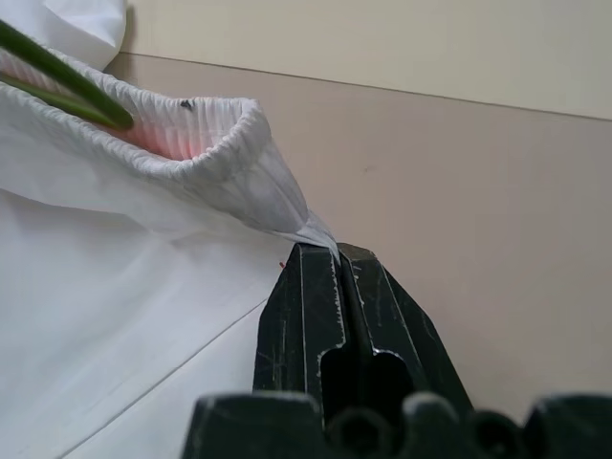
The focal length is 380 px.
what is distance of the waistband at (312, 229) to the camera approx. 8 cm
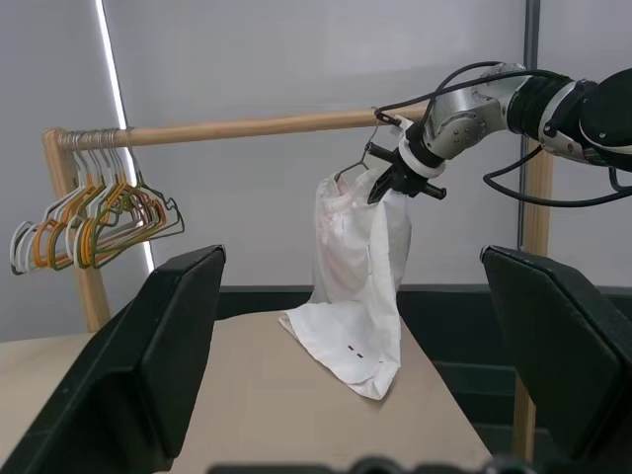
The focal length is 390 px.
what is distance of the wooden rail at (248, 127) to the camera approx. 62 cm
